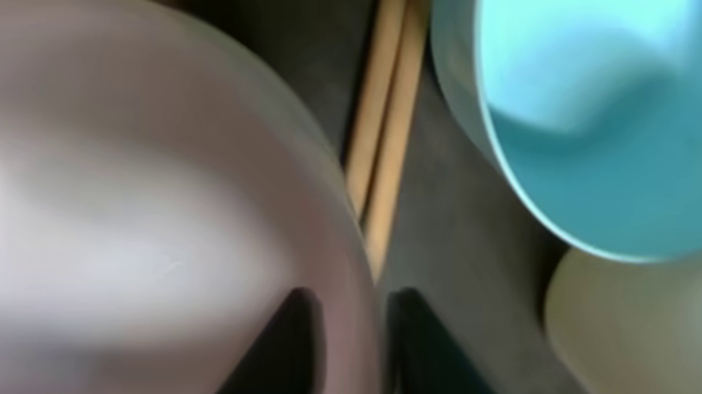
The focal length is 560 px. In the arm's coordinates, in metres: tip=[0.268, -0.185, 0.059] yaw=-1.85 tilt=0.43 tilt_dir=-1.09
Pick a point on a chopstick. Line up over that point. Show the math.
Chopstick: pixel (415, 23)
Where the gripper would land: (268, 200)
Gap right in the image ≈ 0.041 m
Gap up in the image ≈ 0.049 m
Image right, in the arm's axes = (cos(yaw), sin(yaw)) = (cos(-1.85), sin(-1.85)) = (-0.276, -0.961)
Image up, in the arm's axes = (-sin(yaw), cos(yaw)) = (0.961, -0.276)
Move = gap right × image right + gap up × image up = 0.041 × (-0.276, -0.961) + 0.049 × (0.961, -0.276) = (0.036, -0.053) m
New position = tip + move = (0.268, -0.185) + (0.036, -0.053) = (0.304, -0.238) m
Distance to move = √(0.036² + (-0.053)²) = 0.064 m
Lined up before the move (within 0.02 m)? 0.064 ≥ 0.02, so no
